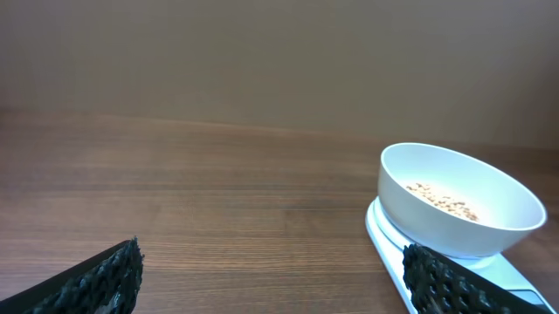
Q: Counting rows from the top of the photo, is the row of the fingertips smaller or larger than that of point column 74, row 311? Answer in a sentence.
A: The row number is smaller for the fingertips.
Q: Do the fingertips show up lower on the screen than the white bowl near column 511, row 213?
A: Yes.
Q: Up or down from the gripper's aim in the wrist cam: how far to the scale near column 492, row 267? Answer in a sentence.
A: The TCP, moving up or down in the tool frame to center on the scale, needs to go 177 millimetres down.
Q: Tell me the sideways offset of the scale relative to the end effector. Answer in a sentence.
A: For the fingers to line up with the scale, the hand should shift 239 millimetres right.
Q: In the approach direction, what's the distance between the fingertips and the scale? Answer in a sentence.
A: In the gripper's forward direction, the gap from the tips to the scale measures 159 millimetres.
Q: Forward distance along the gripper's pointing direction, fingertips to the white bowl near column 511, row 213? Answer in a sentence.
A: The white bowl lies ahead of the gripper tips, along the gripper axis, by 192 millimetres.
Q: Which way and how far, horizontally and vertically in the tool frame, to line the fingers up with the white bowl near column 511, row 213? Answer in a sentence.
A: It's 267 millimetres right and 128 millimetres down in the gripper's frame.
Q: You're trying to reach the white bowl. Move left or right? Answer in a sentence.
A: In this image, the white bowl sits on the gripper's right.
